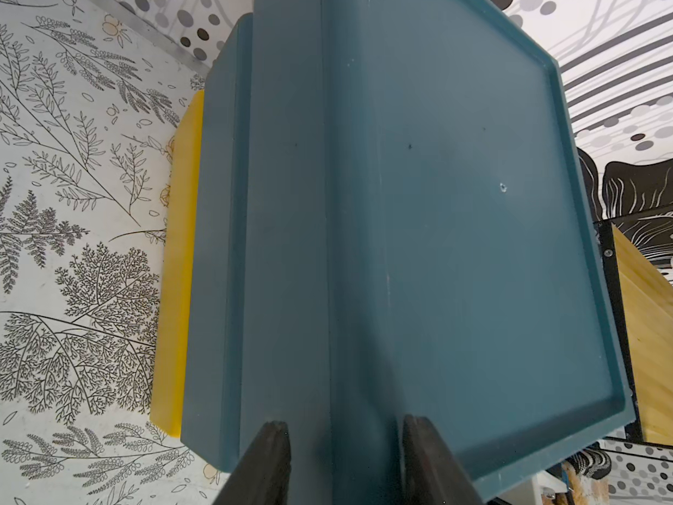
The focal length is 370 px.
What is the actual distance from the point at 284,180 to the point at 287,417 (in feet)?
0.244

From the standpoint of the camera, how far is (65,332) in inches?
9.40

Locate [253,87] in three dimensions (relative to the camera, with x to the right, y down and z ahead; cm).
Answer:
(-4.1, -7.6, 17.4)

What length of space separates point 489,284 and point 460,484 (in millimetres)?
94

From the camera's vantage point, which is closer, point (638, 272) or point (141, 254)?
point (141, 254)

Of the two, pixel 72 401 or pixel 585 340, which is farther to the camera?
pixel 72 401

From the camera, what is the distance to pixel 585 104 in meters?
0.337

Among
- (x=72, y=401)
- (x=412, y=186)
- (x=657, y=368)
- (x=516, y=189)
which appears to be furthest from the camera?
(x=657, y=368)

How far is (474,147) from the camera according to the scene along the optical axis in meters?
0.161

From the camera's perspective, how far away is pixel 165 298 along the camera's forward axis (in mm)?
255

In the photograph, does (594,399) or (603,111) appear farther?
(603,111)

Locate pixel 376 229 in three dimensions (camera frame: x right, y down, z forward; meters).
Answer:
(0.011, -0.006, 0.103)

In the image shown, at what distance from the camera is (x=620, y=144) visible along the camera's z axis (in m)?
0.366

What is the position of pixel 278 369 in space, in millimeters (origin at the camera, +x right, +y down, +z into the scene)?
(-18, 34, 118)

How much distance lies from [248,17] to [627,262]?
474 mm

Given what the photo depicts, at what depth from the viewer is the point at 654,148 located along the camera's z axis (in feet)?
1.185

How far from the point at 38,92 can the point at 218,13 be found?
14.5 centimetres

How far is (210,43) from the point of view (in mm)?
318

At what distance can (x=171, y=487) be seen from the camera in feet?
0.860

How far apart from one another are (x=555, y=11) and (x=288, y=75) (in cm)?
25.8

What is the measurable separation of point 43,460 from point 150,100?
0.241m

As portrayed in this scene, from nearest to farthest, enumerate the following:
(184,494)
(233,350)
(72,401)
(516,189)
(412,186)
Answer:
(412,186), (233,350), (516,189), (72,401), (184,494)

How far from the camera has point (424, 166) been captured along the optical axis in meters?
0.136
